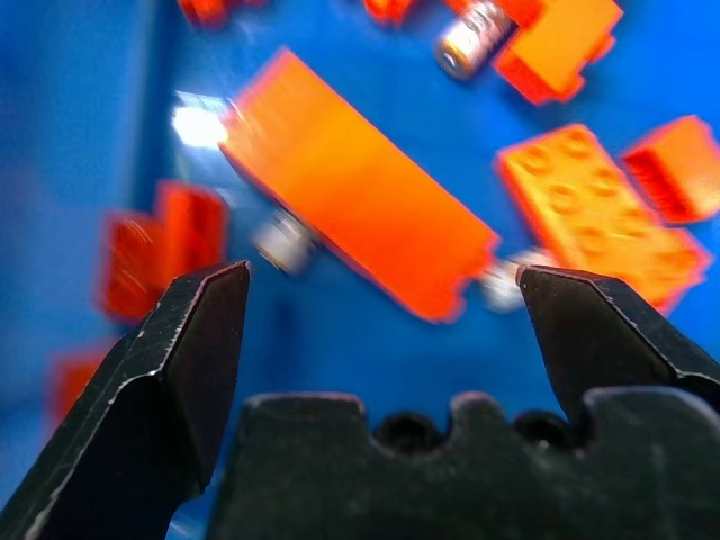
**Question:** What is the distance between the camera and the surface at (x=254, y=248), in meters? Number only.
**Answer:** 0.125

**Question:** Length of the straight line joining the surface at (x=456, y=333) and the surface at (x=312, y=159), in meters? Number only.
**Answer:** 0.064

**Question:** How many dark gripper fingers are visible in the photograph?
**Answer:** Two dark gripper fingers are visible.

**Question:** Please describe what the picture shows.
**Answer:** The picture shows a dark gripper above a blue surface on which orange and red toy building bricks and several small metallic cylindrical objects are scattered.

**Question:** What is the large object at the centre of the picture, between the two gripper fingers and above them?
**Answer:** It is an orange toy building brick.

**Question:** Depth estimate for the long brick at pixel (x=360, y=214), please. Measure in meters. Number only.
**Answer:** 0.115

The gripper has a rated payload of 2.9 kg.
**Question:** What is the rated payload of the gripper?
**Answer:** 2.9 kg

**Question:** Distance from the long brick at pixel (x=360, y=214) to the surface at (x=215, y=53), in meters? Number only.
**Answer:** 0.064

